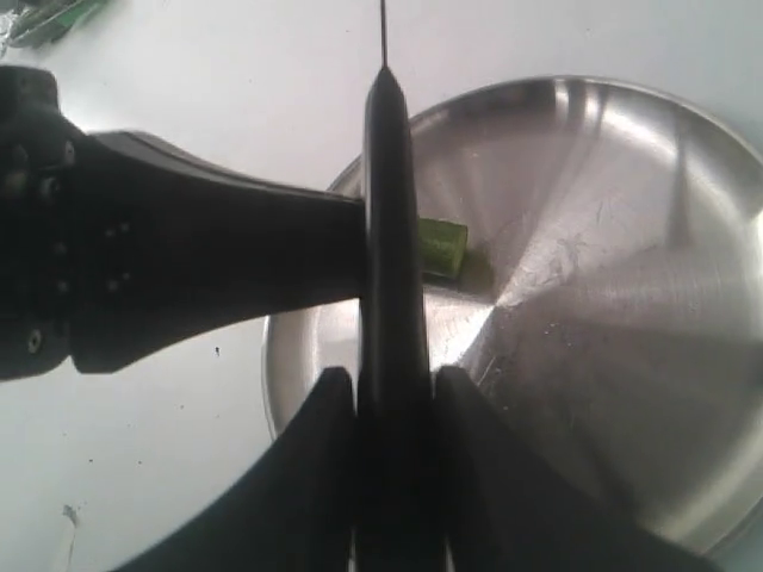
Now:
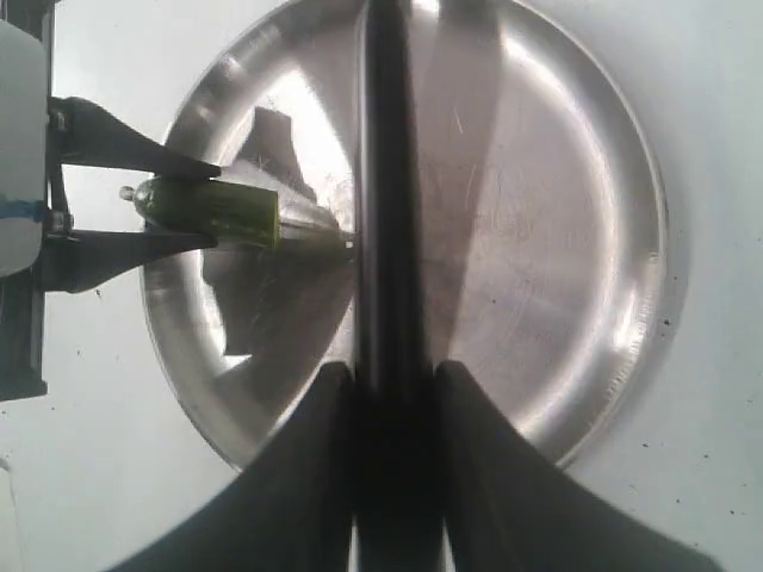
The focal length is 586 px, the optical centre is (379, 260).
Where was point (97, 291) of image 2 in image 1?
[214, 347]
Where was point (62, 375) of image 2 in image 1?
[154, 428]
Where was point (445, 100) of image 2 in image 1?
[591, 194]
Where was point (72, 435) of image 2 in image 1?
[148, 493]
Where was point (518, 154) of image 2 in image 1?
[669, 246]
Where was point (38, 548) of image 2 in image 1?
out of view
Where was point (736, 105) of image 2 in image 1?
out of view
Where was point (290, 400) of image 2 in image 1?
hidden
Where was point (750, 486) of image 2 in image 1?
out of view
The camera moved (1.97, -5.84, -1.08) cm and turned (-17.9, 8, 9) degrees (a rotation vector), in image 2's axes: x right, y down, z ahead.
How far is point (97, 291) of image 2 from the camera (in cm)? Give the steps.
Same point in image 1: (214, 347)
Lens distortion: small
Corrected for the turn = (214, 347) rotated by (17.9, -8, -9) degrees = (124, 195)
Parallax in y = 195 − 291 = -96 px
Pixels from centre = 195 − 260 = -65 px
Depth = (focal length × move down − pixels from centre × move ahead) ÷ parallax = (586 × (-5.84) − (-65) × (-1.08)) ÷ (-96) = (-3422.24 − 70.2) ÷ (-96) = -3492.44 ÷ (-96) = 36.4 cm
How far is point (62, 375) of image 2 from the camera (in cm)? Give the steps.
Same point in image 1: (154, 428)
Lens distortion: small
Corrected for the turn = (154, 428) rotated by (17.9, -8, -9) degrees = (84, 285)
Parallax in y = 285 − 375 = -90 px
Pixels from centre = 285 − 260 = 25 px
Depth = (focal length × move down − pixels from centre × move ahead) ÷ parallax = (586 × (-5.84) − 25 × (-1.08)) ÷ (-90) = (-3422.24 − (-27)) ÷ (-90) = -3395.24 ÷ (-90) = 37.7 cm
